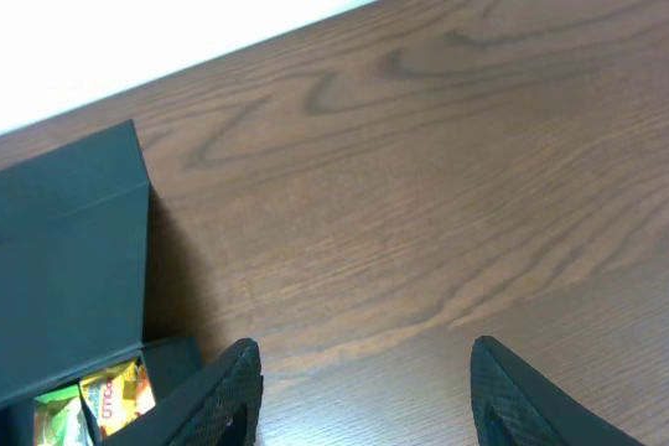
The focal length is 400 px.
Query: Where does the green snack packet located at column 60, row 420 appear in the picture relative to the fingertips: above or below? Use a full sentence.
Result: In the picture, the green snack packet located at column 60, row 420 is below the fingertips.
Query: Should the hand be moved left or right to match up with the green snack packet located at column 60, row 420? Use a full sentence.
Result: Relative to the end effector, the green snack packet located at column 60, row 420 falls on the left.
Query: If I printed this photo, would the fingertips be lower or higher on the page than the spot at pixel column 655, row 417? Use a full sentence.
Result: In the photo, the fingertips appear higher than the spot at pixel column 655, row 417.
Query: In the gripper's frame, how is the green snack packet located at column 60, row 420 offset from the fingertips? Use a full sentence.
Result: The fingertips will meet the green snack packet located at column 60, row 420 after a gripper-frame move of 0.268 metres to the left, 0.236 metres down and 0.174 metres forward.
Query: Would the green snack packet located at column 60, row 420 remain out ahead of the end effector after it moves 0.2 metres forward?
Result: no
